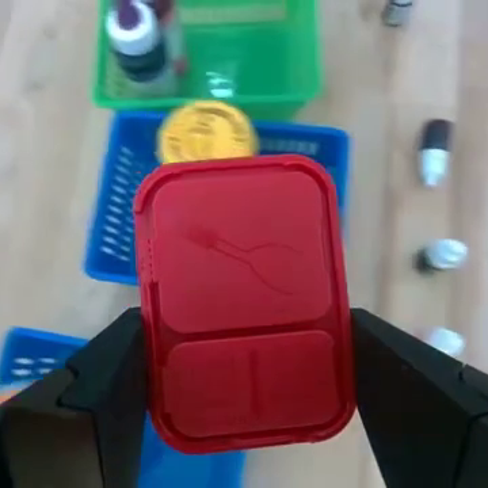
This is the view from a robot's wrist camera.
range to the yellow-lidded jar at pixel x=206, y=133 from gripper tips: 14 centimetres.
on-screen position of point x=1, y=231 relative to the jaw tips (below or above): Above.
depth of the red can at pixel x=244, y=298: 9 centimetres.
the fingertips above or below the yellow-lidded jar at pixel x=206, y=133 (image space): Below.
